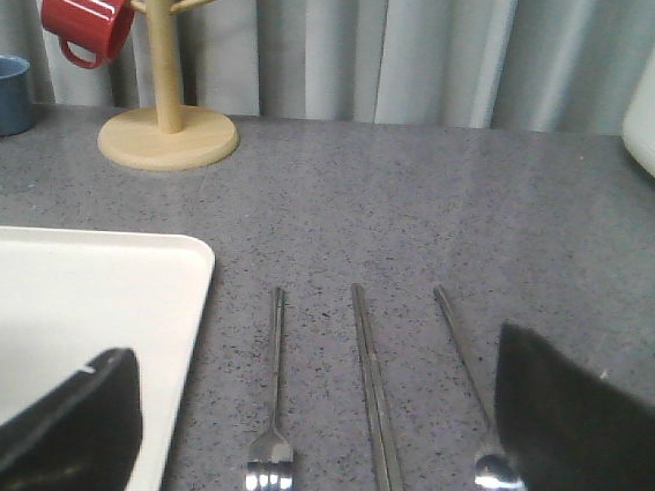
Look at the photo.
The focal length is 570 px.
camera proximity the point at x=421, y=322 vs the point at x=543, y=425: The point at x=543, y=425
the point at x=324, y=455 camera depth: 32.2 centimetres
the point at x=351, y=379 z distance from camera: 36.7 centimetres
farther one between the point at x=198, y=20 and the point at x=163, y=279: The point at x=198, y=20
